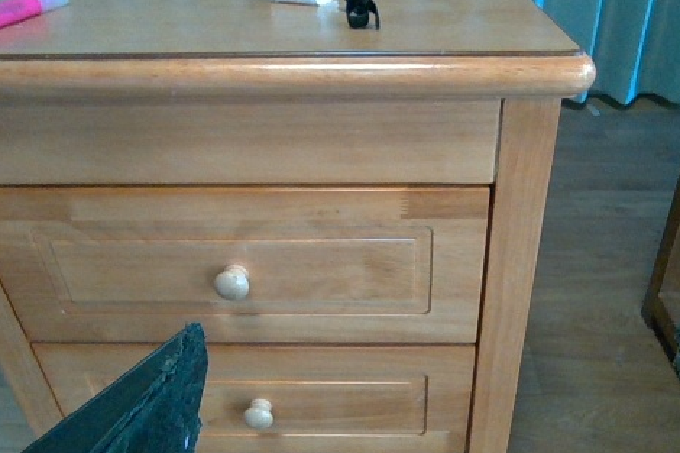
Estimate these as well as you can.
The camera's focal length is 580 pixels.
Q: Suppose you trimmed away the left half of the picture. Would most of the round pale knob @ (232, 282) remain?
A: No
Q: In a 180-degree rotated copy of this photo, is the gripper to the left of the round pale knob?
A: Yes
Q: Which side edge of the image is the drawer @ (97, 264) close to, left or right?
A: Left
